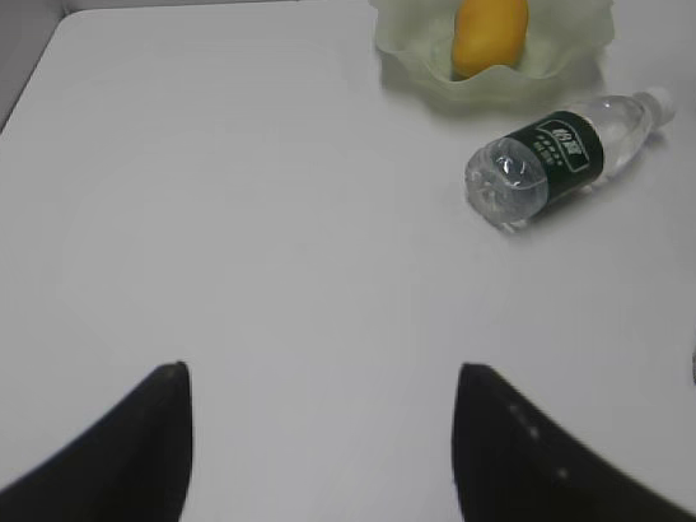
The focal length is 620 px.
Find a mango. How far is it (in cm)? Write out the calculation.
Position in the image: (491, 18)
Endpoints: (456, 26), (524, 34)
Apparent size = √((524 − 456)² + (34 − 26)²) = 68 px
Physical size ≈ 5.8 cm
Distance = focal length × physical size / apparent size = 620 × 5.8 / 68 = 52.9 cm
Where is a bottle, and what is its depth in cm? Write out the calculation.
Position in the image: (577, 148)
Endpoints: (552, 114), (586, 183)
Apparent size = √((586 − 552)² + (183 − 114)²) = 77 px
Physical size ≈ 5.4 cm
Distance = focal length × physical size / apparent size = 620 × 5.4 / 77 = 43.5 cm
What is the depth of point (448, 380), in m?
0.37
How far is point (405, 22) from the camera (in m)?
0.60
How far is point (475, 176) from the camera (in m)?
0.44
